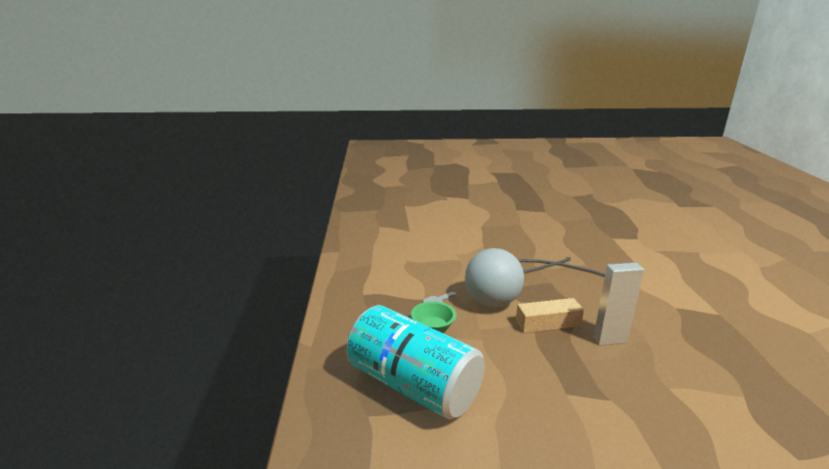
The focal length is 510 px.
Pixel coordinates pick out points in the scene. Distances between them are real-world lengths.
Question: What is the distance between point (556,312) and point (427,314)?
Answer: Approximately 146mm

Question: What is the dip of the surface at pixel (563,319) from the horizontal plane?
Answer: Approximately 90 degrees

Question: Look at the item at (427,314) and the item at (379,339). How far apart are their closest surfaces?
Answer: Approximately 31mm

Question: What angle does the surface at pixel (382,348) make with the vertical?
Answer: Approximately 38 degrees

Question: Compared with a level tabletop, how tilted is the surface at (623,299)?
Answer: Approximately 90 degrees

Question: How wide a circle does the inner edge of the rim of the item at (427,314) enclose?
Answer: Approximately 44mm

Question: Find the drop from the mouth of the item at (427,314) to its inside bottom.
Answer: Approximately 14mm

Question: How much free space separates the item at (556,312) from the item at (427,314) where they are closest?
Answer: Approximately 73mm

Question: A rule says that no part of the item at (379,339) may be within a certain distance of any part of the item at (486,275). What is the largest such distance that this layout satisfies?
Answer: Approximately 108mm

